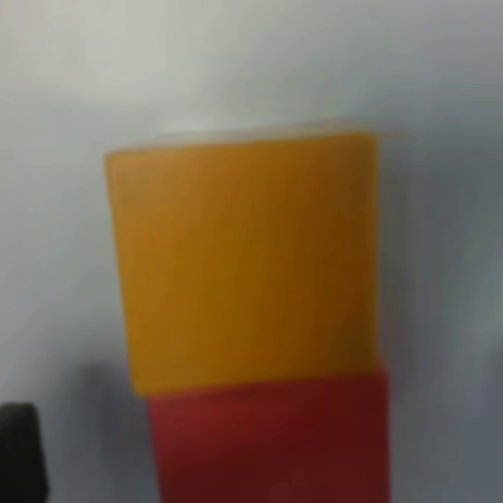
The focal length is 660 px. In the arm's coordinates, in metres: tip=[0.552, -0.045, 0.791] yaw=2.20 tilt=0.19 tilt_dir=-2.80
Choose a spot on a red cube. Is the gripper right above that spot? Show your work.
Red cube: pixel (272, 445)
Spot straight below the gripper: (270, 426)
Offset right in the image ~ 0.000 m
Offset up in the image ~ -0.001 m
Image right, in the arm's axes = (cos(yaw), sin(yaw)) = (cos(2.20), sin(2.20)) = (-0.589, 0.808)
Image up, in the arm's axes = (-sin(yaw), cos(yaw)) = (-0.808, -0.589)
Move = offset right * image right + offset up * image up = 0.000 * (-0.589, 0.808) + (-0.001) * (-0.808, -0.589) = (0.001, 0.001) m
New position = tip + move = (0.552, -0.045) + (0.001, 0.001) = (0.553, -0.044) m
Length of the move = sqrt(0.001**2 + 0.001**2) = 0.001 m
Lined up (within 0.02 m)? 0.001 < 0.02, so yes
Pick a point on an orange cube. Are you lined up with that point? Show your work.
Orange cube: pixel (249, 261)
Spot straight below the gripper: (270, 426)
Offset right in the image ~ -0.005 m
Offset up in the image ~ 0.032 m
Image right, in the arm's axes = (cos(yaw), sin(yaw)) = (cos(2.20), sin(2.20)) = (-0.589, 0.808)
Image up, in the arm's axes = (-sin(yaw), cos(yaw)) = (-0.808, -0.589)
Move = offset right * image right + offset up * image up = -0.005 * (-0.589, 0.808) + 0.032 * (-0.808, -0.589) = (-0.023, -0.023) m
New position = tip + move = (0.552, -0.045) + (-0.023, -0.023) = (0.529, -0.068) m
Length of the move = sqrt((-0.023)**2 + (-0.023)**2) = 0.033 m
Lined up (within 0.02 m)? 0.033 >= 0.02, so no
